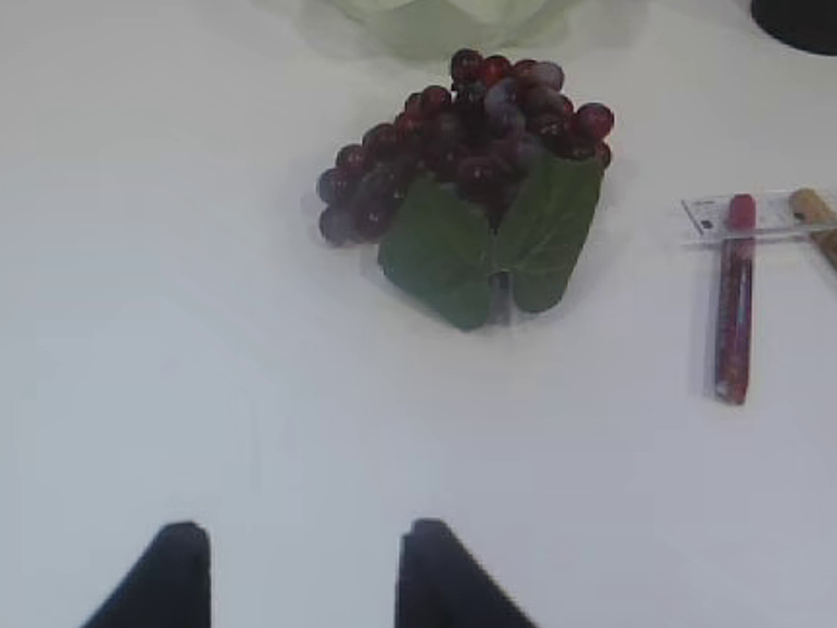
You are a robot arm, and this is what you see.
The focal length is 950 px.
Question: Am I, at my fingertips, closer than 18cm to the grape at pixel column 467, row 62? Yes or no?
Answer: no

